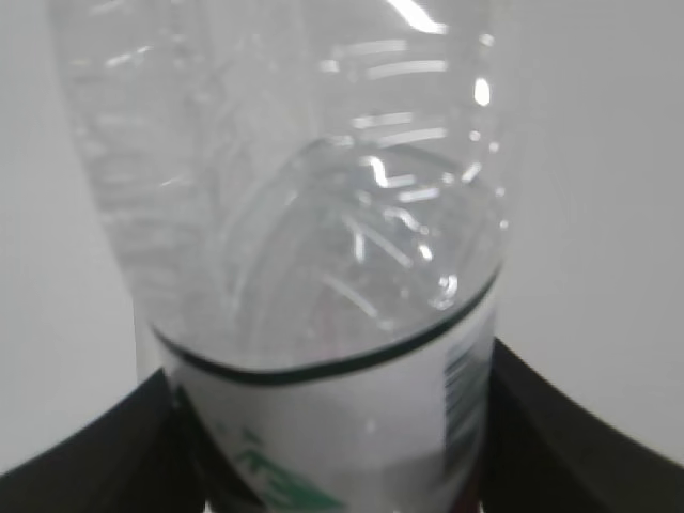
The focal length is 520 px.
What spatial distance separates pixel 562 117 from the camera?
323 millimetres

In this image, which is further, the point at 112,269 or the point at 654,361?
the point at 112,269

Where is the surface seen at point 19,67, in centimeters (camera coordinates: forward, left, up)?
(35.3, 21.7, 11.3)

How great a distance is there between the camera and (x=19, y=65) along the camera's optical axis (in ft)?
1.158

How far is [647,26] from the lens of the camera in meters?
0.318

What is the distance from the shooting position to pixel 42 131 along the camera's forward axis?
37.3cm

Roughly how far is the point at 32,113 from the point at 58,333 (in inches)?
6.16

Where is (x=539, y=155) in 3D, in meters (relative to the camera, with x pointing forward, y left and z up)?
(0.323, -0.119, 0.050)

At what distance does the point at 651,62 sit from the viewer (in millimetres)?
318

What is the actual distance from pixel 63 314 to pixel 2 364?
6.4 centimetres

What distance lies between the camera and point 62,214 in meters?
0.394

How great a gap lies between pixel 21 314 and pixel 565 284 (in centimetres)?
35.0

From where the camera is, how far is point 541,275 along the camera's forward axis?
324 mm

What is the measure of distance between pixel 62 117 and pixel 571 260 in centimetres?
37.1

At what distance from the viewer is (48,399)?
371 mm

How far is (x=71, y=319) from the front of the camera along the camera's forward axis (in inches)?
15.74

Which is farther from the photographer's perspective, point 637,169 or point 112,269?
point 112,269

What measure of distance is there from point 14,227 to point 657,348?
0.412 meters

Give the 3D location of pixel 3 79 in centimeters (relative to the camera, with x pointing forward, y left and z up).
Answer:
(33.9, 21.9, 10.1)

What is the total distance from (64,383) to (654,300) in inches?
15.96
